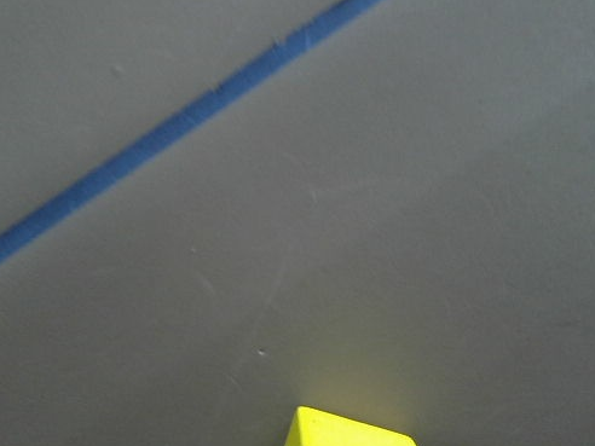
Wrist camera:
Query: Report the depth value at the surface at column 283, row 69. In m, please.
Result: 0.230
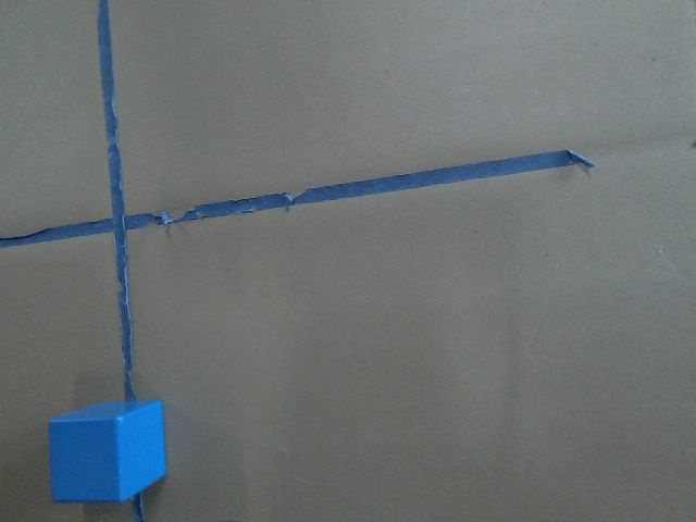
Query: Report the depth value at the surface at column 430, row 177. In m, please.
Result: 0.325
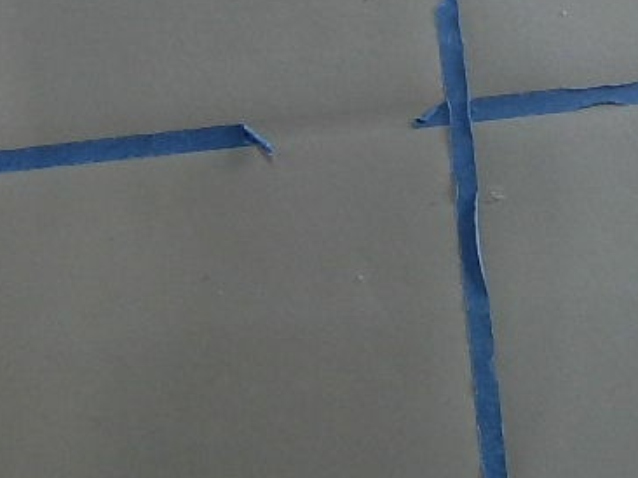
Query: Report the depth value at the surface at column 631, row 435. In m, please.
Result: 0.326
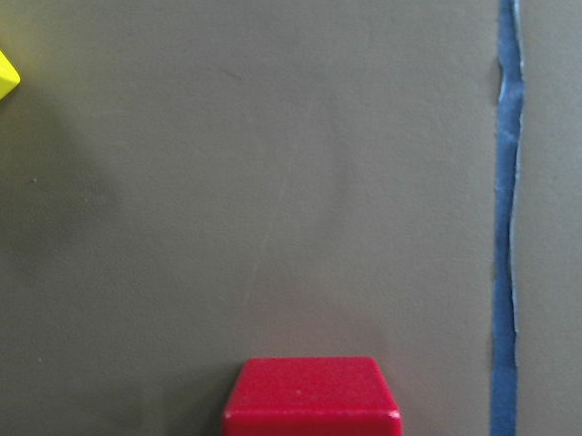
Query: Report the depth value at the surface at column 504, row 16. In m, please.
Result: 0.173
